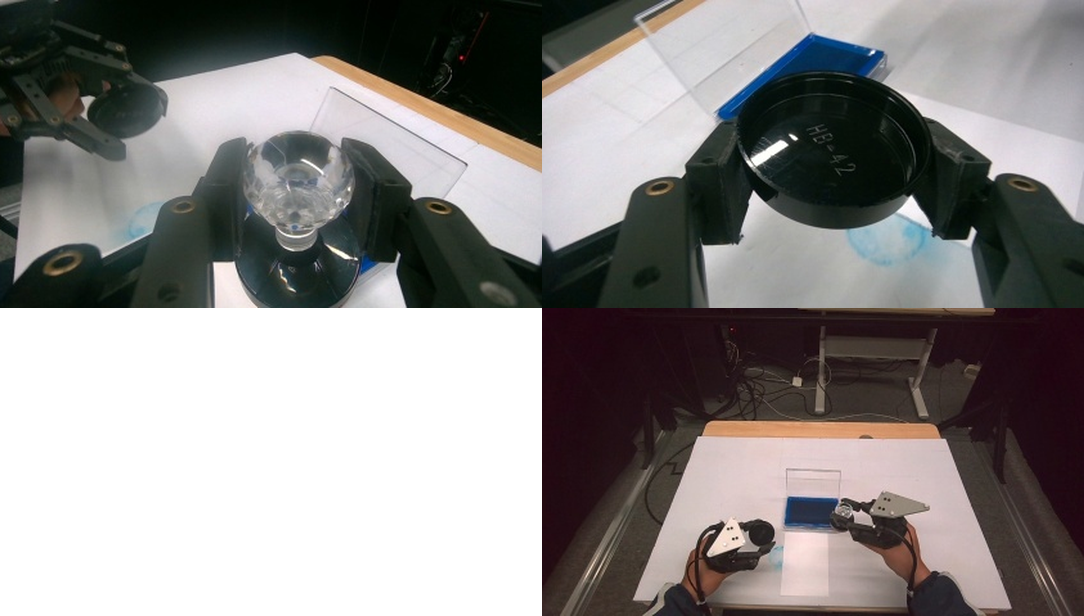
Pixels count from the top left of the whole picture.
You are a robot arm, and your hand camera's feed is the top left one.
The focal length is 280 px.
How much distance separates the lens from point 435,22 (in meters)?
1.299

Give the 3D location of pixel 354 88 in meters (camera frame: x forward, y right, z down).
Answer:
(0.489, 0.146, -0.115)

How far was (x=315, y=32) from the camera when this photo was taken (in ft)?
4.815

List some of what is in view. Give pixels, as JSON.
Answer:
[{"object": "crystal knob", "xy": [299, 176]}]

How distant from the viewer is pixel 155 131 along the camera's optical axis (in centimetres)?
36.9

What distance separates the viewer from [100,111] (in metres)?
0.217

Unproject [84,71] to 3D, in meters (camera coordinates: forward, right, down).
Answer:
(0.231, -0.156, -0.069)

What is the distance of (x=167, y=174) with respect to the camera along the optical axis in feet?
0.997

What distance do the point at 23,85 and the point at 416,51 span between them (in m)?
1.553

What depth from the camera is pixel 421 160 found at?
21.4 centimetres

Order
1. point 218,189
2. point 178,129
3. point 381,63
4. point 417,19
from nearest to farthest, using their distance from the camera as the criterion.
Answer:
point 218,189
point 178,129
point 417,19
point 381,63

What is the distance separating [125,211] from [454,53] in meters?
1.972

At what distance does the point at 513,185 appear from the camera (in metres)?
0.307

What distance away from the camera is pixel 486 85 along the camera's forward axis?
161.7 centimetres

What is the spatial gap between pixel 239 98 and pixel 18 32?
0.281m

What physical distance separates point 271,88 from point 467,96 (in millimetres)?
1783

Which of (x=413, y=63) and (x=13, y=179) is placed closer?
(x=13, y=179)

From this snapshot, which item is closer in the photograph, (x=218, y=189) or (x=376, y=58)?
(x=218, y=189)
